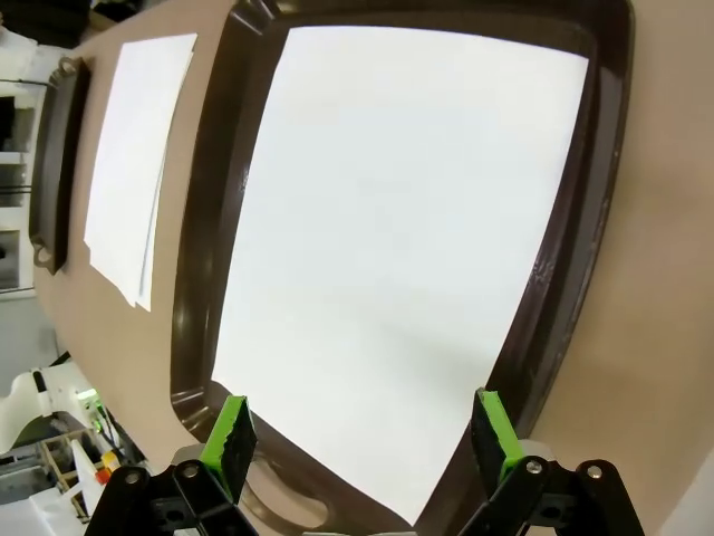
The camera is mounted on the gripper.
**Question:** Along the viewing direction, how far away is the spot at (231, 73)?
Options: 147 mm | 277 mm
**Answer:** 277 mm

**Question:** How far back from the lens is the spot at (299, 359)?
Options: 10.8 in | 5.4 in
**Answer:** 10.8 in

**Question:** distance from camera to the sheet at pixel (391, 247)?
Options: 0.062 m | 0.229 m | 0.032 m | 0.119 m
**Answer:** 0.229 m

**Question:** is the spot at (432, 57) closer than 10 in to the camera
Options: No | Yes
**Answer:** Yes

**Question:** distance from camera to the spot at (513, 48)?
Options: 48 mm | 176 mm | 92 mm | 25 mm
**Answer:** 176 mm

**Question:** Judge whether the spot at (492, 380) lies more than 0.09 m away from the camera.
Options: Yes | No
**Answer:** Yes

